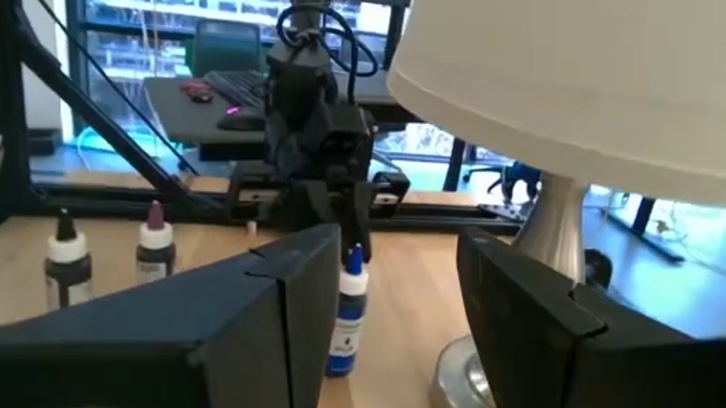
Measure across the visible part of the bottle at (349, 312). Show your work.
Real size ≈ 11.5 cm
Endpoints: (340, 376), (359, 245)
Size in the image = √((359 - 340)² + (376 - 245)²) = 132 px
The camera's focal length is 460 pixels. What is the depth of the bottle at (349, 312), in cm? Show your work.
Distance = focal length × real size / size in the image = 460 × 11.5 / 132 = 40.1 cm
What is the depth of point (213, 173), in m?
0.812
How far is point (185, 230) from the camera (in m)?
0.607
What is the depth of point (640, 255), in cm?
277.3
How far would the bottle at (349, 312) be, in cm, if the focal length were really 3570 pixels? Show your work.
Distance = focal length × real size / size in the image = 3570 × 11.5 / 132 = 311.0 cm
